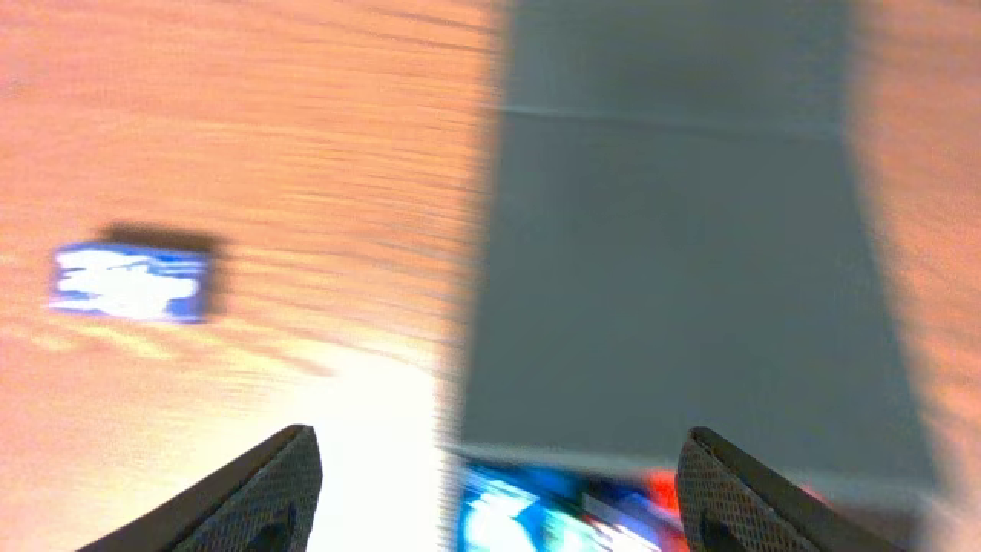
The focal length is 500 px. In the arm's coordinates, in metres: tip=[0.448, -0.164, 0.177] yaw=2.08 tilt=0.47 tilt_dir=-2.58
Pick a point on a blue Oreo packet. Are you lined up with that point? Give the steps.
Blue Oreo packet: at (120, 281)
Where the gripper would land: (499, 360)
Gap right in the image ~ -0.208 m
Gap up in the image ~ 0.031 m
Image right, in the arm's axes = (cos(yaw), sin(yaw)) = (cos(2.08), sin(2.08)) = (-0.487, 0.873)
Image up, in the arm's axes = (-sin(yaw), cos(yaw)) = (-0.873, -0.487)
Move = gap right * image right + gap up * image up = -0.208 * (-0.487, 0.873) + 0.031 * (-0.873, -0.487) = (0.074, -0.197) m
Goal = tip + move = (0.448, -0.164) + (0.074, -0.197) = (0.522, -0.361) m
Distance to move = sqrt(0.074**2 + (-0.197)**2) = 0.210 m
Lined up (within 0.02 m)? 0.210 >= 0.02, so no
